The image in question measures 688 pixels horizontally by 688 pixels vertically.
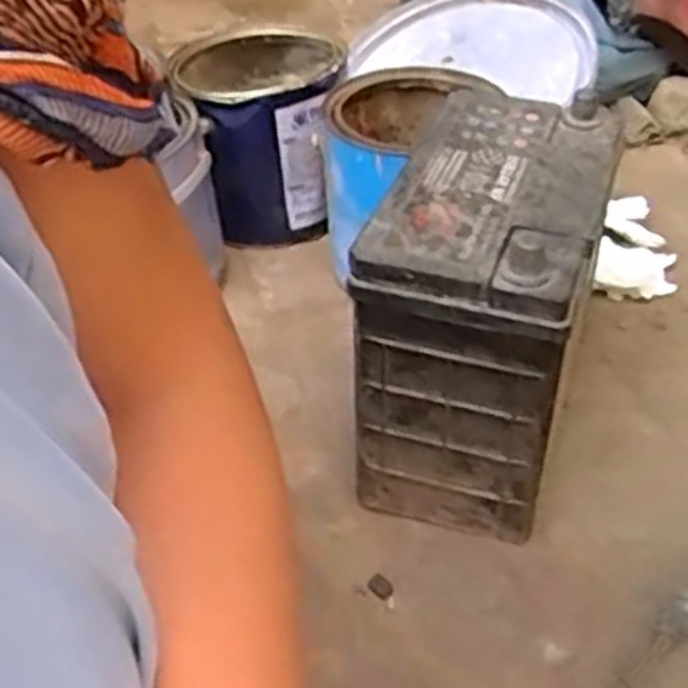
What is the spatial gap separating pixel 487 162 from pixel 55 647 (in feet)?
1.471

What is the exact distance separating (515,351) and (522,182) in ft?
0.401

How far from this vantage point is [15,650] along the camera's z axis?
19.8 cm

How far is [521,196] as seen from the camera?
1.820 ft

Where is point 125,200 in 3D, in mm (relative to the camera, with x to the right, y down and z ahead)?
(-58, -38, 251)

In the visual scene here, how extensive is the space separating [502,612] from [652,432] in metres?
0.195

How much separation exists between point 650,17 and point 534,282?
0.605 meters

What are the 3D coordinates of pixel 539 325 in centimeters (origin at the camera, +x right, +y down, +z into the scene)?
(10.3, -1.0, 48.4)

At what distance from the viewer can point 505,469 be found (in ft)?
1.847

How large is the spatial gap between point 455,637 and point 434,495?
90mm

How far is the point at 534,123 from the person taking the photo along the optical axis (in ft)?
2.051

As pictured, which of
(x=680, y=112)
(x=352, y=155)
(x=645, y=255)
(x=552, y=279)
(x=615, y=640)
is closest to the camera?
(x=552, y=279)

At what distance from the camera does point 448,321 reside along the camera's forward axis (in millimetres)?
506

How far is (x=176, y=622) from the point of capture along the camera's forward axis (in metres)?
0.266

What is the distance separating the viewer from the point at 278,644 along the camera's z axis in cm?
28.5

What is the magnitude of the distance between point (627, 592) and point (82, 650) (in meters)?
0.432

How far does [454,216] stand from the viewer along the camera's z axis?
1.759 ft

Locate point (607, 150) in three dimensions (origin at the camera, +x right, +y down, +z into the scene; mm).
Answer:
(172, -126, 596)

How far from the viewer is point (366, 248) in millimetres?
518

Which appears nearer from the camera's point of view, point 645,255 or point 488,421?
point 488,421

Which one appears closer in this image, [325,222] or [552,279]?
[552,279]

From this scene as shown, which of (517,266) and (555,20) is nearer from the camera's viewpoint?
(517,266)

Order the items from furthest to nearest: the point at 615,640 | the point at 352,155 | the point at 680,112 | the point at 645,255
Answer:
the point at 680,112, the point at 645,255, the point at 352,155, the point at 615,640
